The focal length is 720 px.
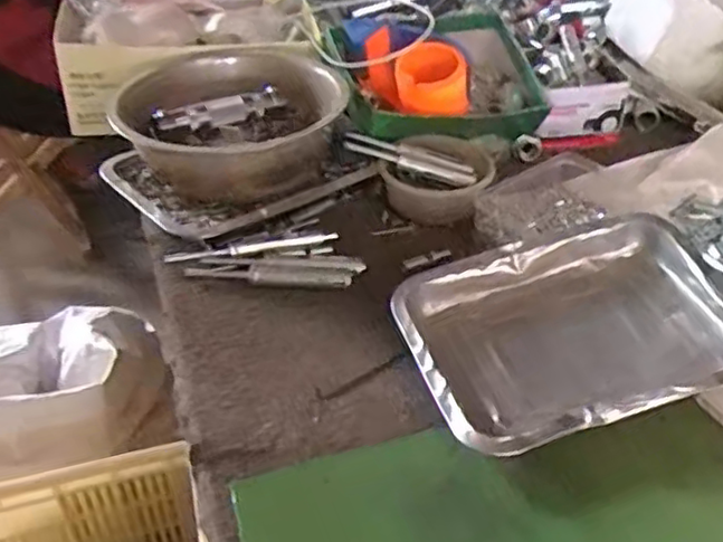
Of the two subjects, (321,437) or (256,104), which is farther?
(256,104)

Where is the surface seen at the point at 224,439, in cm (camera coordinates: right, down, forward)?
(-9.5, 11.7, 50.4)

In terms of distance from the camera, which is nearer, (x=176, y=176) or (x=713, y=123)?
(x=176, y=176)

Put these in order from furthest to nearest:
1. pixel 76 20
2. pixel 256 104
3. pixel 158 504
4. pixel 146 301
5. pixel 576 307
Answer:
pixel 146 301 → pixel 158 504 → pixel 76 20 → pixel 256 104 → pixel 576 307

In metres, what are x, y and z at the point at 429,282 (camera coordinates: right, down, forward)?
(0.057, 0.009, 0.601)

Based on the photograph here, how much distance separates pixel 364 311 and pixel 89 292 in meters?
1.010

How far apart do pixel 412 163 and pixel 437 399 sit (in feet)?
0.981

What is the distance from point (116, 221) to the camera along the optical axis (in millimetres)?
1560

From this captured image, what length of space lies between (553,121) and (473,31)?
0.490 feet

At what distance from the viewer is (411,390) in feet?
1.800

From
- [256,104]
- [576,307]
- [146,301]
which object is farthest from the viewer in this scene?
[146,301]

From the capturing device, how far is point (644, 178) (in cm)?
76.5

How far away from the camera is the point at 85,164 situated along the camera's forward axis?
1.479m

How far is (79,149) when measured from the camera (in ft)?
4.732

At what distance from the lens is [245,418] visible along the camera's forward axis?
0.519m

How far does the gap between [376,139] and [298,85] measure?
10.2cm

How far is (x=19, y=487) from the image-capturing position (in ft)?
2.731

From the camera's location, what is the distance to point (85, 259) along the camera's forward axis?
158.5 cm

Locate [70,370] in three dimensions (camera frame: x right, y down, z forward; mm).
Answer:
(-404, 139, 1024)

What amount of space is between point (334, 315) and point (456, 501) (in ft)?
0.671

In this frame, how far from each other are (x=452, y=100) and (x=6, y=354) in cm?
70.4

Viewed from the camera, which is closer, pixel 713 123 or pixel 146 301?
pixel 713 123

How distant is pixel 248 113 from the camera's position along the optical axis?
71.6cm
